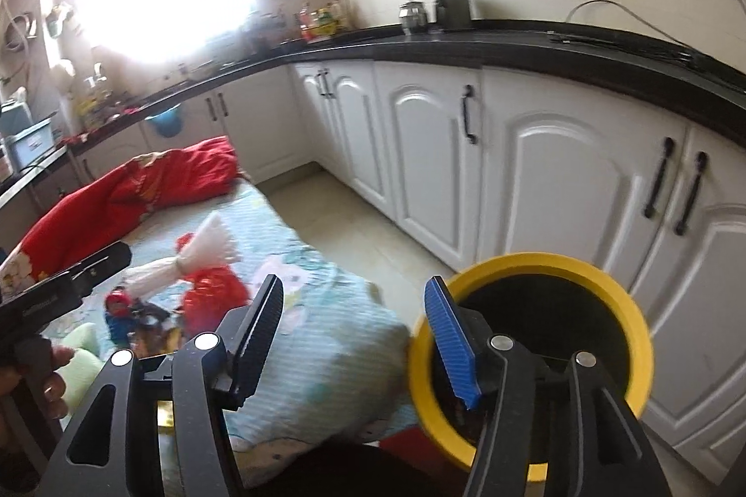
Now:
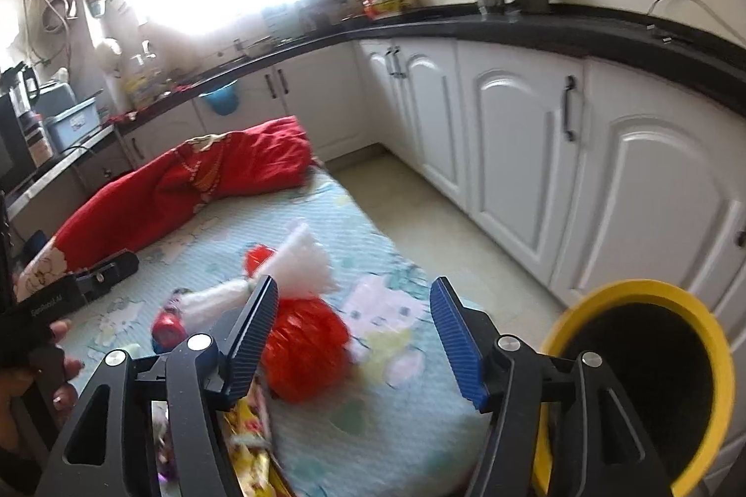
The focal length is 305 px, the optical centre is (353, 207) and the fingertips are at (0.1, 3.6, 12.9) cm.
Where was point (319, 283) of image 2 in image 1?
[224, 255]
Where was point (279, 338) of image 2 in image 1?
[196, 293]
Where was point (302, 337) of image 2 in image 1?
[211, 292]
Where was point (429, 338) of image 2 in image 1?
[311, 296]
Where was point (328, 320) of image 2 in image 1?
[231, 282]
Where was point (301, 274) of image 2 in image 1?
[212, 247]
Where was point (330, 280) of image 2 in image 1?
[232, 253]
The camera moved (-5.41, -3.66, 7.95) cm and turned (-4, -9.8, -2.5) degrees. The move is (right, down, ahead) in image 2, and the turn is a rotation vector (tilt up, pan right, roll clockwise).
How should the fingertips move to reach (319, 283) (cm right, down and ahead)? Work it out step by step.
In image 1: (224, 255)
Lens distortion: small
Without the rotation = (224, 255) rotated by (4, 9.8, 2.5) degrees = (281, 227)
Parallax in y = 227 - 283 = -56 px
Pixels from centre = 227 - 207 = 20 px
Depth = (focal length · move down - pixels from centre · move ahead) / parallax = (305 · (-3.66) - 20 · 7.95) / (-56) = (-1116.3 - 159) / (-56) = -1275.3 / (-56) = 22.8 cm
Right of the camera ≈ -2.6 cm
Down from the camera ≈ 5.9 cm
Offset = (right, down, depth) - fingertips = (-2.6, 5.9, 22.8) - (0.1, 3.6, 12.9) = (-2.7, 2.3, 9.9) cm
Would the fingertips close on that exact spot? no
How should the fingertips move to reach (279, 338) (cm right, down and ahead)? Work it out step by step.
In image 1: (196, 293)
Lens distortion: significant, but it mostly cancels in the depth
Without the rotation = (196, 293) rotated by (4, 9.8, 2.5) degrees = (256, 260)
Parallax in y = 260 - 338 = -78 px
Pixels from centre = 260 - 207 = 53 px
Depth = (focal length · move down - pixels from centre · move ahead) / parallax = (305 · (-3.66) - 53 · 7.95) / (-78) = (-1116.3 - 421.35) / (-78) = -1537.65 / (-78) = 19.7 cm
Right of the camera ≈ -5.2 cm
Down from the camera ≈ 9.3 cm
Offset = (right, down, depth) - fingertips = (-5.2, 9.3, 19.7) - (0.1, 3.6, 12.9) = (-5.3, 5.7, 6.8) cm
Would the fingertips close on that exact spot? no
